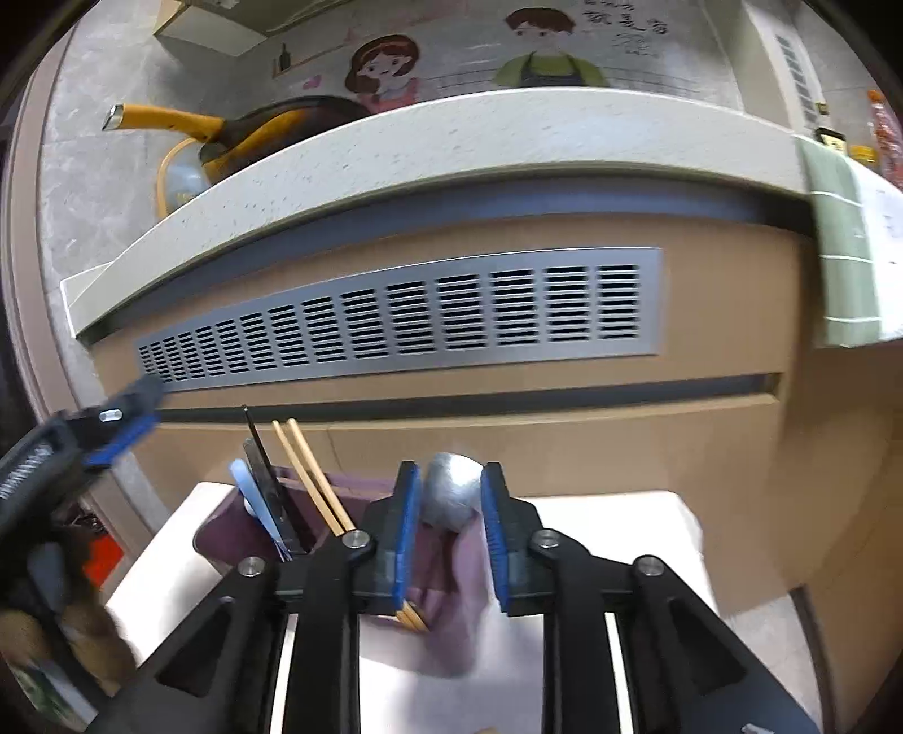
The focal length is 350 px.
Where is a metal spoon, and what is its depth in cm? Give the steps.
Position in the image: (451, 496)
Edge pixels: (449, 530), (452, 453)
Span in the image = sqrt((452 - 449)**2 + (530 - 453)**2) = 77 px
Actual span ~ 4.4 cm
Depth = focal length * actual span / span in the image = 350 * 4.4 / 77 = 20.0 cm
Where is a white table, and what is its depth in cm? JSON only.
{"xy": [621, 519], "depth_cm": 26.3}
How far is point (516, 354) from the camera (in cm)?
25.1
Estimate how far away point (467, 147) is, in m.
0.17
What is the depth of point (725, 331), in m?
0.21
